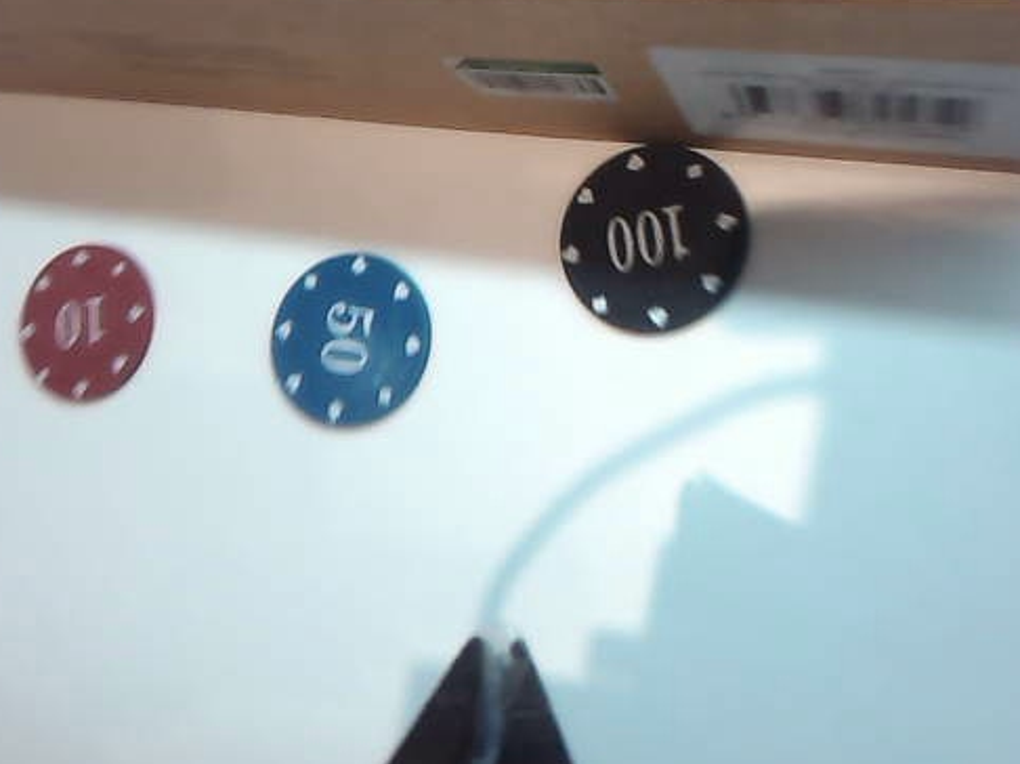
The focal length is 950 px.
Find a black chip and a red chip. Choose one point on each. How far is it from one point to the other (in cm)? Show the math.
Black chip: at (651, 238), depth ~ 18.8 cm
Red chip: at (85, 320), depth ~ 22.9 cm
Gap in the image plane ~ 13.4 cm
Depth gap = 22.9 - 18.8 = 4.1 cm
Total distance = sqrt(gap in the image plane**2 + depth gap**2) = sqrt(13.4**2 + 4.1**2) = 14.0 cm
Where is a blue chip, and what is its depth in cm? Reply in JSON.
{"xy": [351, 338], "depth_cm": 20.5}
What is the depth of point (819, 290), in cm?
17.7
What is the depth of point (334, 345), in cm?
20.7
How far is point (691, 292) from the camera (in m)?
0.184
